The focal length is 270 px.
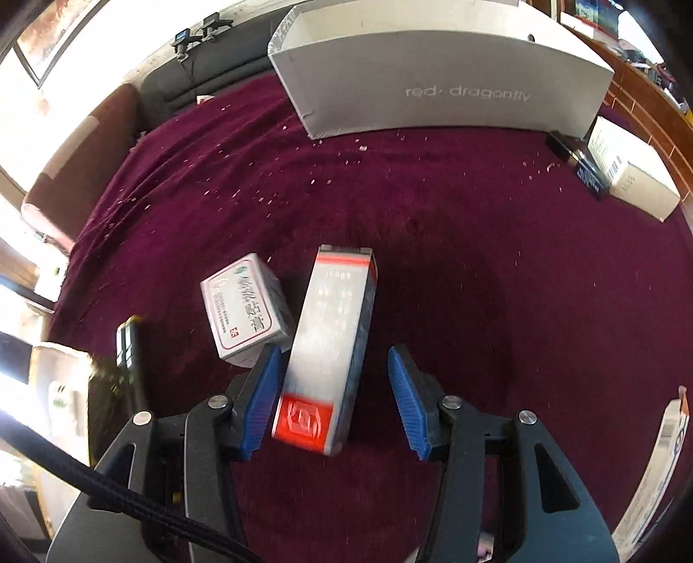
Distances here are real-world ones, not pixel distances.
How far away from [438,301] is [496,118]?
6.99 inches

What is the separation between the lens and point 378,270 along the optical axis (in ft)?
0.50

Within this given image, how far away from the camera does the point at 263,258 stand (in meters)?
0.17

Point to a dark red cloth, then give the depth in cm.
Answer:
[455,242], 14.7 cm

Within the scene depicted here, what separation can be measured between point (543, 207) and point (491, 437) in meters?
0.16

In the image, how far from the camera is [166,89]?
2.890 feet

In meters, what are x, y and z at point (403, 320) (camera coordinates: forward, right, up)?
(0.137, 0.037, -0.019)

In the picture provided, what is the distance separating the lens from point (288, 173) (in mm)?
208

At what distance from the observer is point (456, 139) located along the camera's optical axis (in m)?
0.18

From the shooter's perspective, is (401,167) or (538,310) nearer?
(538,310)

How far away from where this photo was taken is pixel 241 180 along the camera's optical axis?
0.722 feet

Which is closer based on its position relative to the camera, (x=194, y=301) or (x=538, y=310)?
(x=538, y=310)

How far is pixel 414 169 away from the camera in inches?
7.00

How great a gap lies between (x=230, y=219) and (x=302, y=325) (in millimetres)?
131

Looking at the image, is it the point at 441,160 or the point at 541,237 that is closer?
the point at 541,237

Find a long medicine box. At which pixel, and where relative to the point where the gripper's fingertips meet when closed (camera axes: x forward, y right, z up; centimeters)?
(331,346), offset (-1.8, -0.2, 1.0)

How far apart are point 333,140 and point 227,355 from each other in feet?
0.64

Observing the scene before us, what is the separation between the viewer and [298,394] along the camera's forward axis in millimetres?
106

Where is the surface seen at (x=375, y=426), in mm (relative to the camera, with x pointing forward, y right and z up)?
(117, 21, -70)
